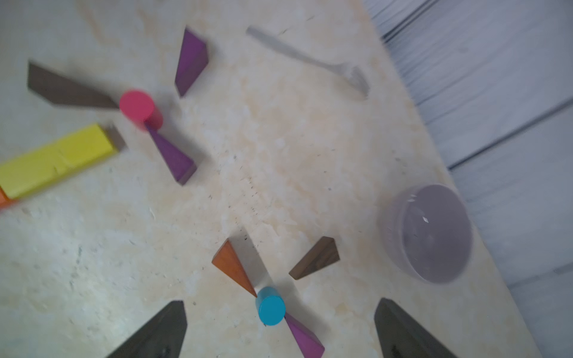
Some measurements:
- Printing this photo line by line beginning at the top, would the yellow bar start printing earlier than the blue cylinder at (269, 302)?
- yes
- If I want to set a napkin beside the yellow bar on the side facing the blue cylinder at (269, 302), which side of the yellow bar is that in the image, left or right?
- right
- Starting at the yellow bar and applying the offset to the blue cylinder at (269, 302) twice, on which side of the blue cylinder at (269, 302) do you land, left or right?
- right
